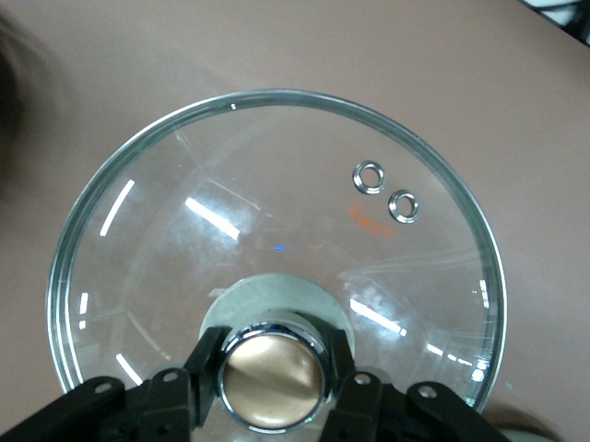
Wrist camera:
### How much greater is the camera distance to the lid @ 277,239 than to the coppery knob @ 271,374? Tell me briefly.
0.100 m behind.

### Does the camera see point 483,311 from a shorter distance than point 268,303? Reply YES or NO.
NO

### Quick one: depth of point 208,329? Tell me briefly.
Around 0.157 m.

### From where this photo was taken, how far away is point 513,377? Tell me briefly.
About 0.447 m.

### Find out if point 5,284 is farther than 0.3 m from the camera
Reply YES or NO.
YES

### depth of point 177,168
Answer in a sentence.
I'd say 0.205 m.

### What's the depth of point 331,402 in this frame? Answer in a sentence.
It's 0.156 m away.

